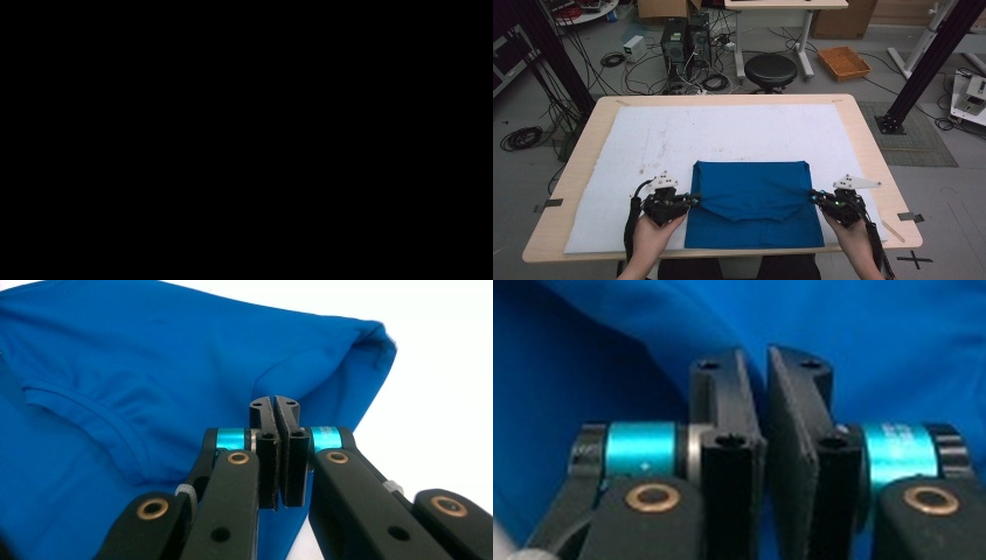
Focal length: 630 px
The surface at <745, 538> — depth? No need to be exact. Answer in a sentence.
The surface at <745, 538> sits 9 centimeters from the camera.
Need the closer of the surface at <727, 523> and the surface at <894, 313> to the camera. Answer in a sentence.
Comparing the surface at <727, 523> with the surface at <894, 313>, the nearer to the camera is the surface at <727, 523>.
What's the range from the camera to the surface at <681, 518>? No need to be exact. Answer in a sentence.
The z-distance from the camera to the surface at <681, 518> is 7 centimeters.
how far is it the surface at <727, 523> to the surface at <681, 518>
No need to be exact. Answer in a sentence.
The actual distance between the surface at <727, 523> and the surface at <681, 518> is close to 2 centimeters.
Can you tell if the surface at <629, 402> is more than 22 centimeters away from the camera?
No.
